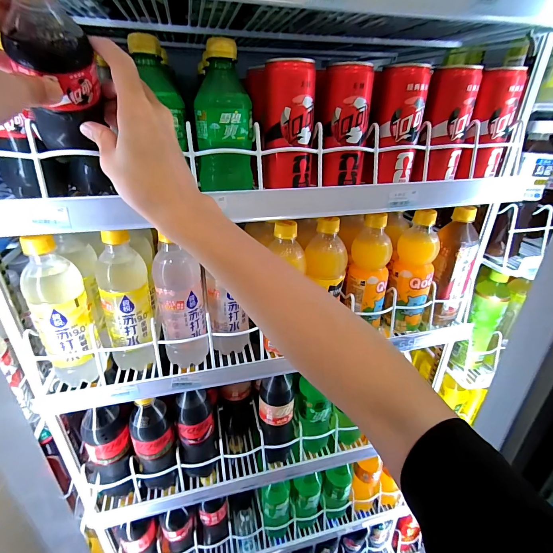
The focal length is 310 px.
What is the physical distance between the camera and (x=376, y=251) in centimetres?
46.6

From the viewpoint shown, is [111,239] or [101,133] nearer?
[101,133]

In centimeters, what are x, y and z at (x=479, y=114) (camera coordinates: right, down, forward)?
(26.8, -21.4, 41.1)

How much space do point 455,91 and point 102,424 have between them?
654 millimetres

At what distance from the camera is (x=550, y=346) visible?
1.299 feet

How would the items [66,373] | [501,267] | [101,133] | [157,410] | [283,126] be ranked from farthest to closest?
[501,267], [157,410], [66,373], [283,126], [101,133]

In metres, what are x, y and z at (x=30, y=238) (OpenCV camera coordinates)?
(-0.268, -0.041, 0.341)

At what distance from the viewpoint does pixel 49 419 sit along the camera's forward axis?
0.476 meters

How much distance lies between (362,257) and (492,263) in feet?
0.814

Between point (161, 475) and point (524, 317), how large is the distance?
2.084ft

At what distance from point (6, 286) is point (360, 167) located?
45.7cm

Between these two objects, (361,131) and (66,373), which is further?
(66,373)

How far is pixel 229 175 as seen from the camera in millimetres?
360

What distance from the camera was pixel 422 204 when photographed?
0.410 meters

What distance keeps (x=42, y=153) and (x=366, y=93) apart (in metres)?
0.345

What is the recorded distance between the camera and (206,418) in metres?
0.512

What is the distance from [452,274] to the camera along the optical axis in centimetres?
50.5

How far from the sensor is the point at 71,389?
0.423m

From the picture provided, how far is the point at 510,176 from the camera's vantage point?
45.7 cm

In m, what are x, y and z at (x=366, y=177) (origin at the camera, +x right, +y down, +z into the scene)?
(0.117, -0.129, 0.404)

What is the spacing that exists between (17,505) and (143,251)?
286 mm

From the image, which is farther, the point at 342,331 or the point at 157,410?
the point at 157,410

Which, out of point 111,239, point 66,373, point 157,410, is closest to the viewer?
point 111,239
